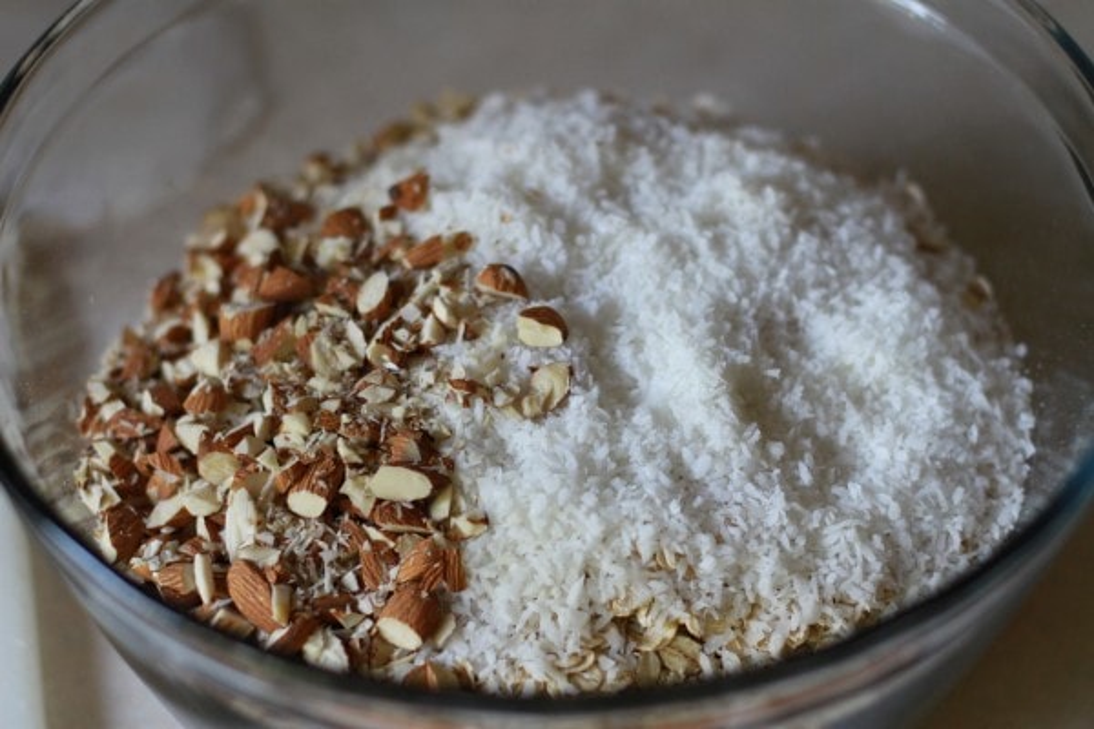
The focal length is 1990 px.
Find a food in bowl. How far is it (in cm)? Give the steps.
Pixel: (557, 405)
Edges: (82, 427), (1023, 383)
Size in pixels = √((1023 - 82)² + (427 - 383)²) = 942 px
True size ≈ 21.1 cm
Depth = focal length · true size / size in pixels = 1990 · 21.1 / 942 = 44.6 cm
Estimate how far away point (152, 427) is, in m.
0.471
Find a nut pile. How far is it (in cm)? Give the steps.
Pixel: (305, 425)
Edges: (261, 644), (387, 135)
Size in pixels = √((387 - 261)² + (644 - 135)²) = 524 px
True size ≈ 11.8 cm
Depth = focal length · true size / size in pixels = 1990 · 11.8 / 524 = 44.8 cm
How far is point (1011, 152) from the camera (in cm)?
53.1
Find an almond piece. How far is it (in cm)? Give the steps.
Pixel: (252, 595)
Edges: (234, 562), (272, 631)
Size in pixels = √((272 - 234)² + (631 - 562)²) = 79 px
True size ≈ 1.7 cm
Depth = focal length · true size / size in pixels = 1990 · 1.7 / 79 = 42.8 cm
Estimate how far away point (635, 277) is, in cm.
46.1
